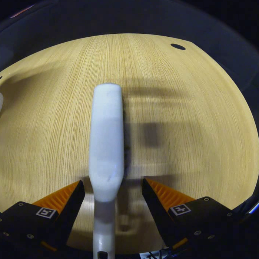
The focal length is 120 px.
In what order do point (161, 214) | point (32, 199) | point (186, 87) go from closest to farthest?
point (161, 214) < point (32, 199) < point (186, 87)

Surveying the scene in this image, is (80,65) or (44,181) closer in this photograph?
(44,181)

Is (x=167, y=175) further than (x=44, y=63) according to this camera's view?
No

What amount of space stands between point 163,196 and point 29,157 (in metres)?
0.226

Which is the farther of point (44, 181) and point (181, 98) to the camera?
point (181, 98)

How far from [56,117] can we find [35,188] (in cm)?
15.8

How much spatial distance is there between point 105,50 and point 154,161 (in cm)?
35.0

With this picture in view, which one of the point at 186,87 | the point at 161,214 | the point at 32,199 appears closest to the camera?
the point at 161,214

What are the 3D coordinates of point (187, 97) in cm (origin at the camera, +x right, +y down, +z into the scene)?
(11.9, -7.2, 21.3)

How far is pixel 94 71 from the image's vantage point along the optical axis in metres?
0.231

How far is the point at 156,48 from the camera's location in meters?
0.286

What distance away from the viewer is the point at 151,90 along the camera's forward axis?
0.700 ft

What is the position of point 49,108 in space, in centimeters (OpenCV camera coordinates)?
(-15.7, -5.0, 19.3)

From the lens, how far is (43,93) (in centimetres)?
20.8

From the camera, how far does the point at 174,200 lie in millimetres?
93

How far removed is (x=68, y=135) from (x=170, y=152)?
0.163m

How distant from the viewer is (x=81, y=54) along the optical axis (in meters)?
0.269

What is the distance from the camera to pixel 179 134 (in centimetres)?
18.3

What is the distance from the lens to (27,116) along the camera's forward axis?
0.610ft

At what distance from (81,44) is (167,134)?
44.2cm

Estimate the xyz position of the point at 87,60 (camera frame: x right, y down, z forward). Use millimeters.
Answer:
(-104, -212, 252)

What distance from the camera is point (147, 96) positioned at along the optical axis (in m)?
0.207

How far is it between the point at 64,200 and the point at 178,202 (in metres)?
0.113
